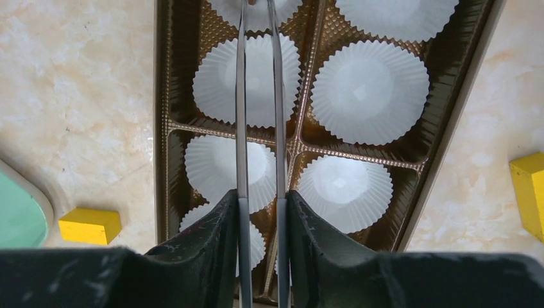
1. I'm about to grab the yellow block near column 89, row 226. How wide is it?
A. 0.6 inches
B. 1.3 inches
B
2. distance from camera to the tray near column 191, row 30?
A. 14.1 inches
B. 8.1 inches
B
